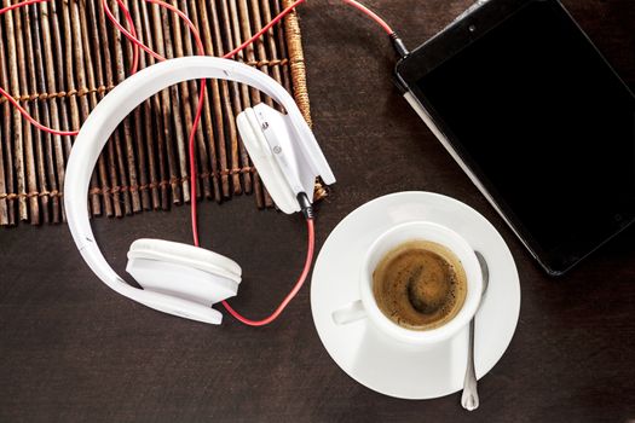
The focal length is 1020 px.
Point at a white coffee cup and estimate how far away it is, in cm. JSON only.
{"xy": [388, 245], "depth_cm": 76.6}
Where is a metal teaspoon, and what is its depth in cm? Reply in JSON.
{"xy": [469, 372], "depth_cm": 77.5}
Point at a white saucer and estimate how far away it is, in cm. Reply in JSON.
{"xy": [386, 352], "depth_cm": 78.5}
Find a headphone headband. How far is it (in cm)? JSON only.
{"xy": [122, 110], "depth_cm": 77.0}
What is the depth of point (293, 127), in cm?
75.9
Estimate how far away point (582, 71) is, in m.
0.772
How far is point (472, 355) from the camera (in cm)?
77.3
